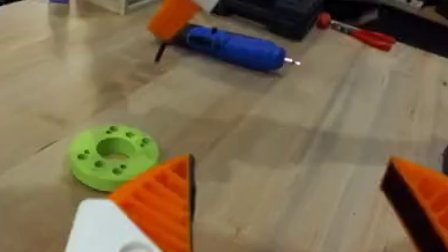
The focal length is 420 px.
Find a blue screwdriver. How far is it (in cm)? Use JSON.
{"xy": [238, 47], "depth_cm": 64.1}
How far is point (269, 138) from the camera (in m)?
0.519
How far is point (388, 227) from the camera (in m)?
0.425
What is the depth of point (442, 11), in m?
1.173
